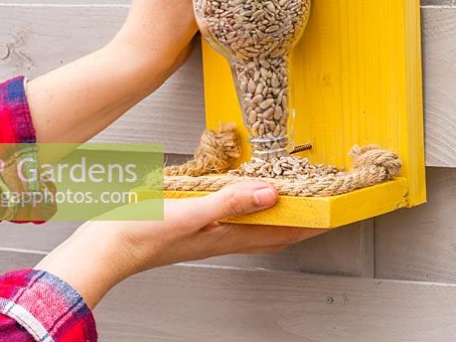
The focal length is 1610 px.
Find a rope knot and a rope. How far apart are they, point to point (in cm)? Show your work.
Rope knot: pixel (376, 160), depth ≈ 108.3 cm
Rope: pixel (297, 184), depth ≈ 104.7 cm
Difference across the image ≈ 5.6 cm
Depth difference = 108.3 − 104.7 = 3.6 cm
Distance = √(difference across the image² + depth difference²) = √(5.6² + 3.6²) = 6.7 cm
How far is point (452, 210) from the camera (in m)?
1.13
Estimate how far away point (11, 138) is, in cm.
120.4
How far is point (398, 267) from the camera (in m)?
1.16
